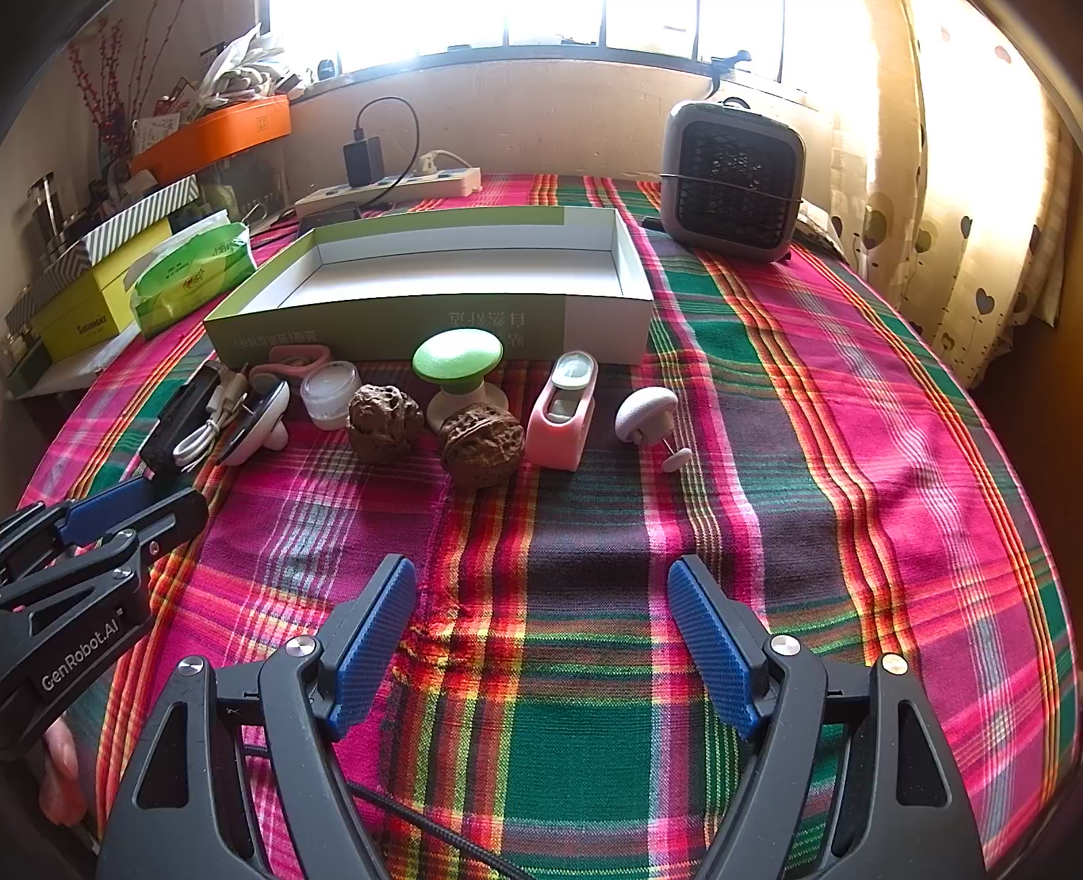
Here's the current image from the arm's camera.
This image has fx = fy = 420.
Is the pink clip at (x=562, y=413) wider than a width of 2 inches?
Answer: no
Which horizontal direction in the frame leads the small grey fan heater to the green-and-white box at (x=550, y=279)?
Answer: left
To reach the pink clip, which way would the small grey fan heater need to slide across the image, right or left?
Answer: left
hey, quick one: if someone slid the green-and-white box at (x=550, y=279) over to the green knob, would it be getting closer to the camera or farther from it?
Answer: closer
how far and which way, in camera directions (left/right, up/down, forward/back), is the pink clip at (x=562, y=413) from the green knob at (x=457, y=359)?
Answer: right: 1.5 inches, down: 0.8 inches and forward: 0.1 inches
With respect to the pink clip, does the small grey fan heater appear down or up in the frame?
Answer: up
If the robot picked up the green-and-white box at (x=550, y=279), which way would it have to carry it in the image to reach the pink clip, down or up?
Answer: down
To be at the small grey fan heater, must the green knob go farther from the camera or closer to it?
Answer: farther
